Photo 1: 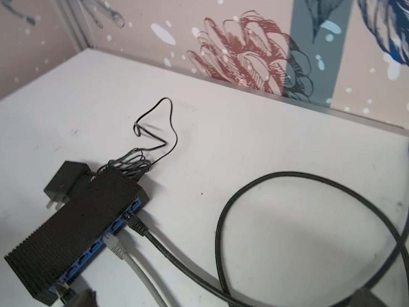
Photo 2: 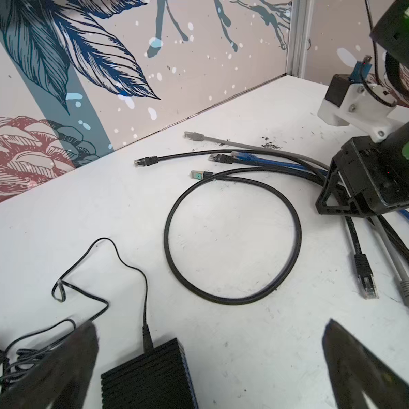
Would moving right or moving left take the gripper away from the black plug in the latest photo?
Left.
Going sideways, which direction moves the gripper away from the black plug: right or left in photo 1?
Right.
